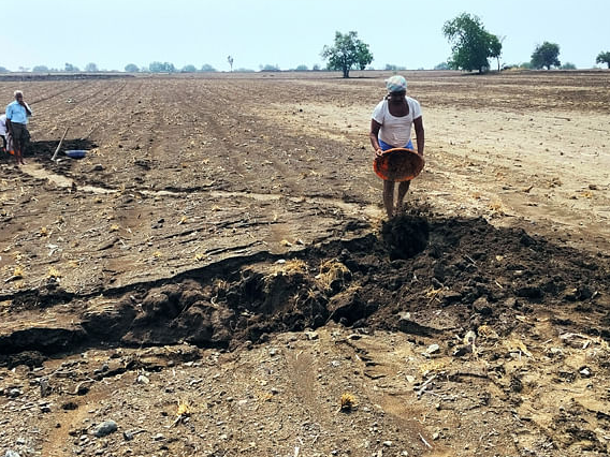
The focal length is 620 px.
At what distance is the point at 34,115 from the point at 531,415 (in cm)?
2388

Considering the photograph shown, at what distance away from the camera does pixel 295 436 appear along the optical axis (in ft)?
12.4

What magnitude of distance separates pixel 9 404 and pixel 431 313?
331 centimetres

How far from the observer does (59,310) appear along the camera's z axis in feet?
17.9

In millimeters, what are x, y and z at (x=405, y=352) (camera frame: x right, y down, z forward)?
(762, 943, 4762)

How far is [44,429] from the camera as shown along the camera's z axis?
3940 millimetres

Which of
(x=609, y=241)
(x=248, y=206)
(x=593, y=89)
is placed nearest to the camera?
(x=609, y=241)

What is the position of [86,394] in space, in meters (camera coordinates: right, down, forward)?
(-1.55, 1.18, 4.40)

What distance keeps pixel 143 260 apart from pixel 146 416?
264 cm

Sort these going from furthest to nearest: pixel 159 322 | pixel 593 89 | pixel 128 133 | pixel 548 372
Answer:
1. pixel 593 89
2. pixel 128 133
3. pixel 159 322
4. pixel 548 372

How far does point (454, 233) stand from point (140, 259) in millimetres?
3416

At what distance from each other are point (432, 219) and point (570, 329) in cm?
265

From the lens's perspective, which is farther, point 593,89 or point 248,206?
point 593,89

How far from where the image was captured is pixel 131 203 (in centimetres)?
890

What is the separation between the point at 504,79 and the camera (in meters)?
55.7

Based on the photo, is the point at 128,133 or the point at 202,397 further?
the point at 128,133

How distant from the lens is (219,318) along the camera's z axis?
17.7ft

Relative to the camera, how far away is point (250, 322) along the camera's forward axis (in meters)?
5.41

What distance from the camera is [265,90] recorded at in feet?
145

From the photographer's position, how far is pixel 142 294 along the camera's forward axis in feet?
18.6

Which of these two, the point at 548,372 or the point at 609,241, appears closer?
the point at 548,372

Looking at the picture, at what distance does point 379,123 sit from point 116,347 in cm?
385

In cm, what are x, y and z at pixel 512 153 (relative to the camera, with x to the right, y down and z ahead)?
(432, -155, 1306)
